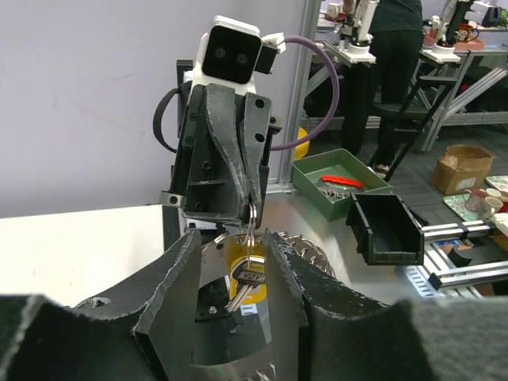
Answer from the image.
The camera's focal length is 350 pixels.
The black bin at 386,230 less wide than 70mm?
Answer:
nope
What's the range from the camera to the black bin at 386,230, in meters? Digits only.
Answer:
0.806
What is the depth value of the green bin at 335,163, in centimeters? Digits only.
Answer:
102.4
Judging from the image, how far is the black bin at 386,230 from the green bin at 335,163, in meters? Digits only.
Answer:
0.287
